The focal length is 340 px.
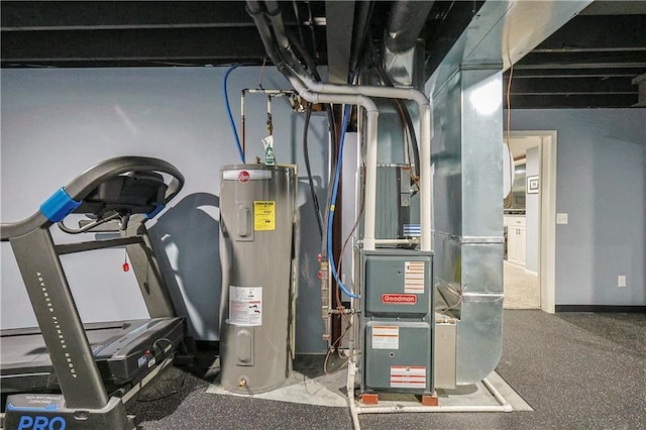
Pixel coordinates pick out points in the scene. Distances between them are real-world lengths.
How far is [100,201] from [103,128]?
130 cm

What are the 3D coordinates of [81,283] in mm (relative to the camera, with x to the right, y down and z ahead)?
(-1848, 521, 2600)

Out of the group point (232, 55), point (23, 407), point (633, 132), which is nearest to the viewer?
point (23, 407)

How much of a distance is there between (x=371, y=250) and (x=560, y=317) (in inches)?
108

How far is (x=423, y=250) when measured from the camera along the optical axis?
1.79 m

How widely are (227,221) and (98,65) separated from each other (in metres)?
1.71

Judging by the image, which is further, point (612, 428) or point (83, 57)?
point (83, 57)

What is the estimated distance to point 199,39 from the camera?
92.3 inches

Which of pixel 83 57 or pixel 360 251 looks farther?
pixel 83 57

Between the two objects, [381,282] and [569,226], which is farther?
[569,226]

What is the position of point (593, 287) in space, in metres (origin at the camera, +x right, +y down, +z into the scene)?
(2.76, 0.74, 3.47)

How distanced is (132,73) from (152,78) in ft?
0.54

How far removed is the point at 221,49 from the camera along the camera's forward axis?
2354mm

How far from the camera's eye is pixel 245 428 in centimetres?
169

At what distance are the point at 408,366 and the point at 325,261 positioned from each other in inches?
28.3

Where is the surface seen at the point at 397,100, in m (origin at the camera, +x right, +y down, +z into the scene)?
(0.42, -0.65, 1.94)

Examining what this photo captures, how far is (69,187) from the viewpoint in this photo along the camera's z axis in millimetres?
1467

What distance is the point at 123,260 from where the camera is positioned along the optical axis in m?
2.59

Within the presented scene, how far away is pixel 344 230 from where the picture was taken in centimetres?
276

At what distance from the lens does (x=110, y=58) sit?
93.4 inches

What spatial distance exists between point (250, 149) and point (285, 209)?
70 cm

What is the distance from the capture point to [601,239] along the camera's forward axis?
3463 millimetres

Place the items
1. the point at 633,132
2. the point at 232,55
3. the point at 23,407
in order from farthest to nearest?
the point at 633,132 → the point at 232,55 → the point at 23,407
